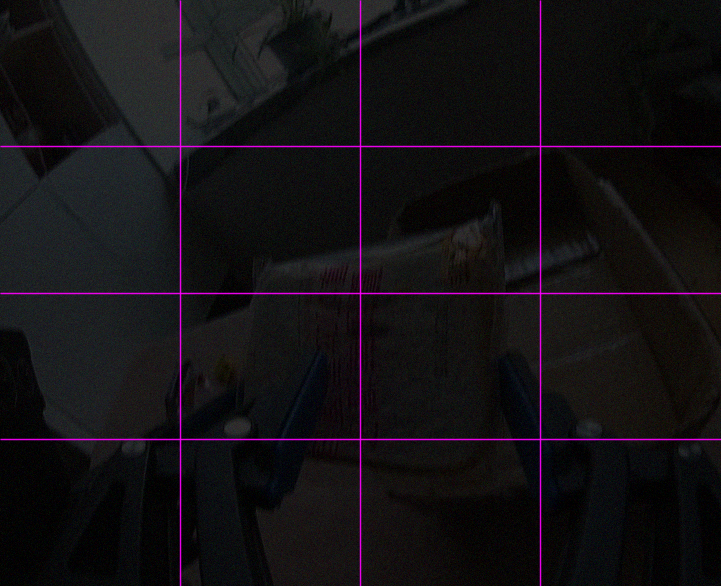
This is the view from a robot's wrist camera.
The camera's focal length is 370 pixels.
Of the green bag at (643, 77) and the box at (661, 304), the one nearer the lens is the box.
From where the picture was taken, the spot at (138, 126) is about 766 millimetres away.
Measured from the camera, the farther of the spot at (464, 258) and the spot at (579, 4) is the spot at (579, 4).
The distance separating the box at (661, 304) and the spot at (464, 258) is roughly 136 millimetres.
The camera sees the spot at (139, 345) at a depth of 679 millimetres.
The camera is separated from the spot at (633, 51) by 448 millimetres.
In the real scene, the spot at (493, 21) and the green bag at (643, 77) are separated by 328 millimetres, point to point.
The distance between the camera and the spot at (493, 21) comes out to 528 millimetres.
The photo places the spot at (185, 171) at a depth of 821 millimetres.
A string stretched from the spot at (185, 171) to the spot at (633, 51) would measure 1053 millimetres.
